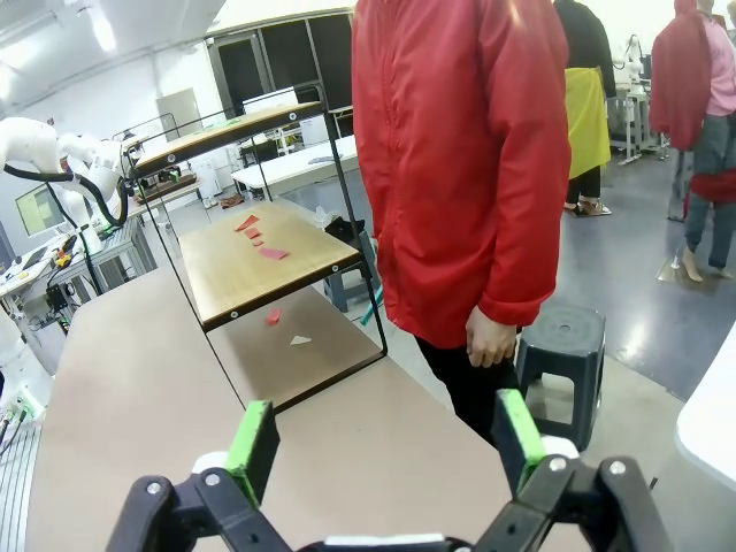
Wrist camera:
[request] Quick one: depth of the surface at (690, 243)?
[reply] I'd estimate 5.2 feet.
[request] Which is nearest the camera out of the dark stool near (564, 345) and the surface at (608, 353)?
[reply] The nearer one is the dark stool near (564, 345).
[request] Tell me if the surface at (176, 462) is nearer to the camera than 4 feet.
[reply] Yes.
[request] Checking: how far is the surface at (154, 73) from my camera right now?
[reply] The camera is 16.0 feet from the surface at (154, 73).
